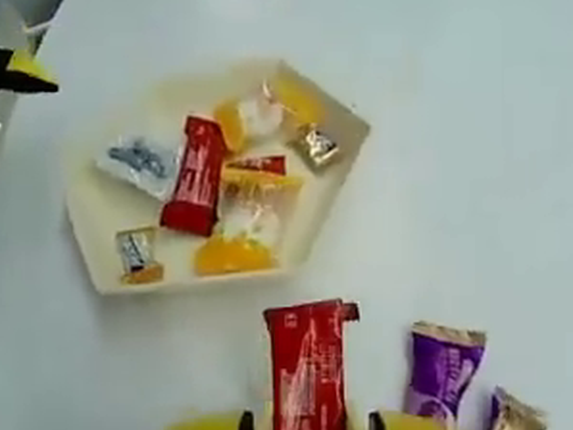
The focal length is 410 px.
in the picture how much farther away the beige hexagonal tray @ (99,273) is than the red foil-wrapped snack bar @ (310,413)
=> about 100 millimetres
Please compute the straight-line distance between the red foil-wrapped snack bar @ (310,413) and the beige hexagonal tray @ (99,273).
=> about 158 millimetres
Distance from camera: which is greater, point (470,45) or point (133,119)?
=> point (470,45)
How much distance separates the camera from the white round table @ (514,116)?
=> about 314 millimetres
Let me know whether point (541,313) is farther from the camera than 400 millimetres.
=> no
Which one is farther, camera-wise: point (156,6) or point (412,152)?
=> point (156,6)
